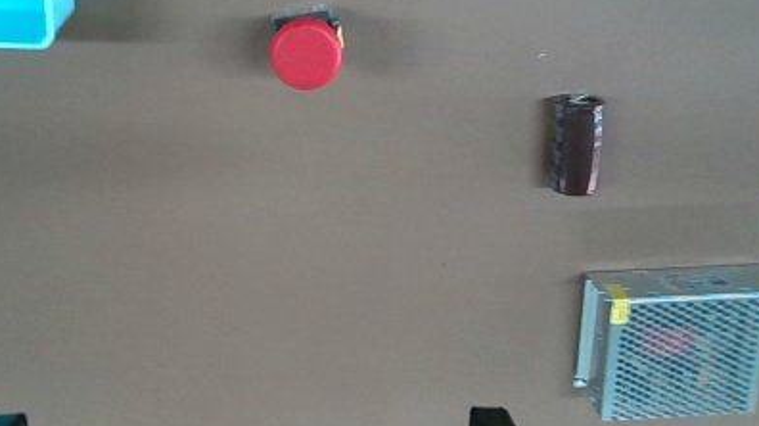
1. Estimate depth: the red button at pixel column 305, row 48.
The camera is 39.3 centimetres from the red button at pixel column 305, row 48.
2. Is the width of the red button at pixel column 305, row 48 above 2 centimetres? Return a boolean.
True
